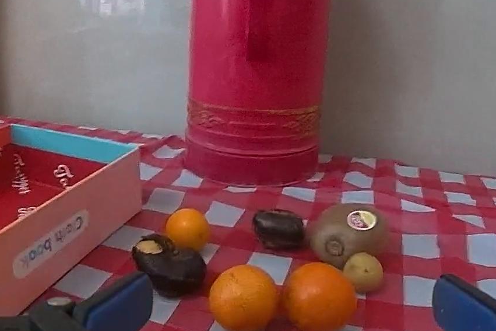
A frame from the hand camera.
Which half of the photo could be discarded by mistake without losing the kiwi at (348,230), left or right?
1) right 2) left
2
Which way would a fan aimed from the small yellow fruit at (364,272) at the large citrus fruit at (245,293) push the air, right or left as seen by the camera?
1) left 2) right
1
